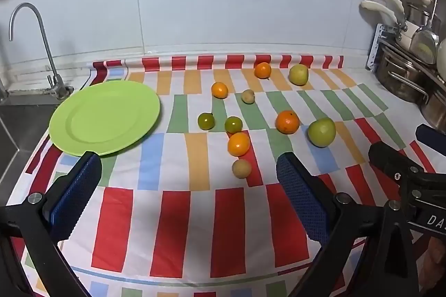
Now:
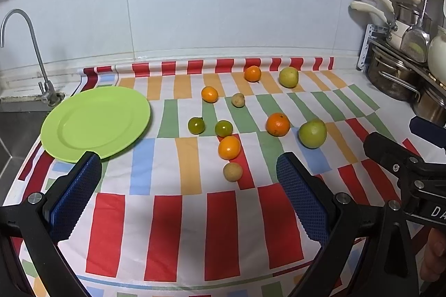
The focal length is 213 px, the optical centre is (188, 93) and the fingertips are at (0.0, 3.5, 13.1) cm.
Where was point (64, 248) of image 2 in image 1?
[66, 246]
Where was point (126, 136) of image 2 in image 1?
[135, 131]
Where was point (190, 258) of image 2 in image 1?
[196, 255]
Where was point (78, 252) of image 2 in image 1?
[83, 247]
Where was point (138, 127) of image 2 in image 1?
[147, 122]
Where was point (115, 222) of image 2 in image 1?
[122, 217]
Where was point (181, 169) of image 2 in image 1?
[190, 165]
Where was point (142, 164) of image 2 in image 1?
[150, 159]
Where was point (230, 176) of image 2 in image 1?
[239, 172]
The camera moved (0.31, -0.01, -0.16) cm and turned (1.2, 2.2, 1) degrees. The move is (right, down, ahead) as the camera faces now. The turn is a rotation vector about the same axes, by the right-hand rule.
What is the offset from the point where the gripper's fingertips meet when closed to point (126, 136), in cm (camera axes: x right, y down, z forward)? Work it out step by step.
In image 1: (135, 131)
Lens distortion: small
Corrected for the turn = (135, 131) rotated by (-1.2, -2.2, -1) degrees = (127, 137)
Parallax in x = 127 - 126 = 1 px, too small to triangulate
Estimated depth ~ 32.9 cm
Right of the camera ~ -10.0 cm
Down from the camera ~ 7.0 cm
From the fingertips = (right, down, depth) - fingertips = (-10.0, 7.0, 32.9) - (0.0, 3.5, 13.1) = (-10.0, 3.5, 19.8) cm
Would the fingertips close on that exact spot? no
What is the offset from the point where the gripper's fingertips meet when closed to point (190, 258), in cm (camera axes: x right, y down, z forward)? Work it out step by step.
In image 1: (196, 255)
Lens distortion: too large to triangulate
Estimated depth ~ 17.9 cm
Right of the camera ~ 0.2 cm
Down from the camera ~ 17.9 cm
From the fingertips = (right, down, depth) - fingertips = (0.2, 17.9, 17.9) - (0.0, 3.5, 13.1) = (0.2, 14.4, 4.8) cm
Would the fingertips close on that exact spot? no
